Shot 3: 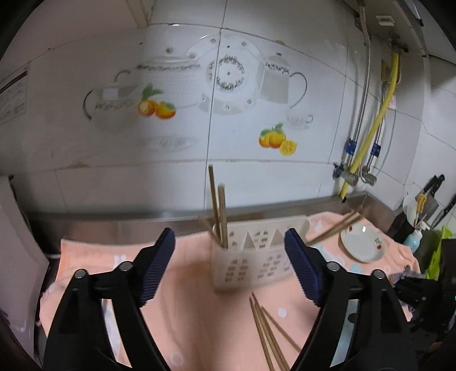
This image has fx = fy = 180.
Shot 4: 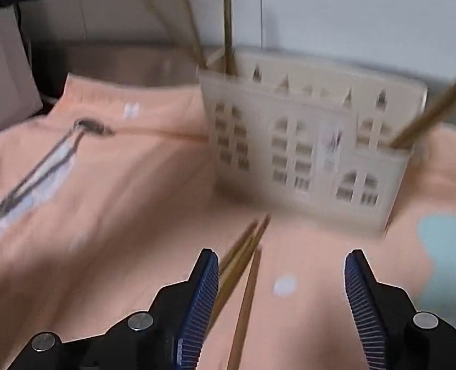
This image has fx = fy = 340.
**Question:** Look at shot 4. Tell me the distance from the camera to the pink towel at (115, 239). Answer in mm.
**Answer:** about 337 mm

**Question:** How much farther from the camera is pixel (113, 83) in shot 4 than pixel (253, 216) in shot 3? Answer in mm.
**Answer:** 121 mm

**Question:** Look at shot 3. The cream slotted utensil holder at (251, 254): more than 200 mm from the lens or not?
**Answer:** yes

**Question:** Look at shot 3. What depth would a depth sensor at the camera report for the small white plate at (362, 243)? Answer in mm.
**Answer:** about 441 mm

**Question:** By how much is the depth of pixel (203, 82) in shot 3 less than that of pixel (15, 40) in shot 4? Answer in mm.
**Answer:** 214 mm

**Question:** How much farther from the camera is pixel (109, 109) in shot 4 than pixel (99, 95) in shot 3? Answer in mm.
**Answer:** 323 mm

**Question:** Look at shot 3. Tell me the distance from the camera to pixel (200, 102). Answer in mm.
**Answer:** about 268 mm

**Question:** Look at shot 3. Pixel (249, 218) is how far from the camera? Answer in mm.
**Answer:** about 390 mm

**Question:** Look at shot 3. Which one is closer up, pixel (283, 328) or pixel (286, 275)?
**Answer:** pixel (283, 328)

